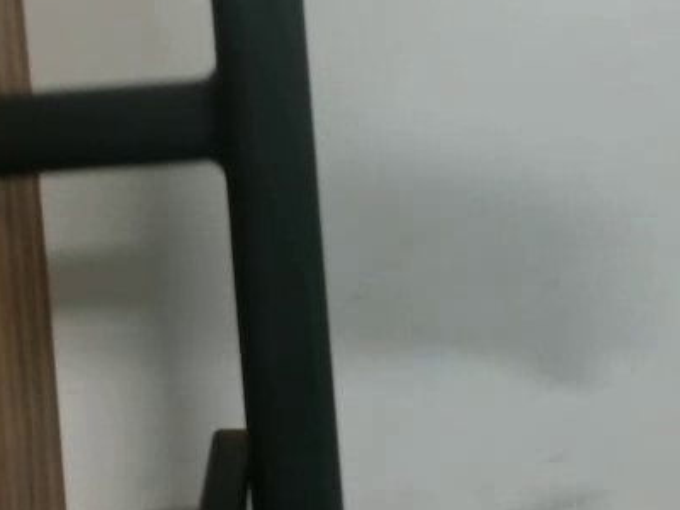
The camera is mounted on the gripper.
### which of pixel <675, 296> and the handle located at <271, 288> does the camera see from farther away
Pixel <675, 296>.

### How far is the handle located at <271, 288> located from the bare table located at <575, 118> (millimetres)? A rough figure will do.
~138 millimetres.

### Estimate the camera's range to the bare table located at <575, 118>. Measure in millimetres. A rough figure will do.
~249 millimetres.

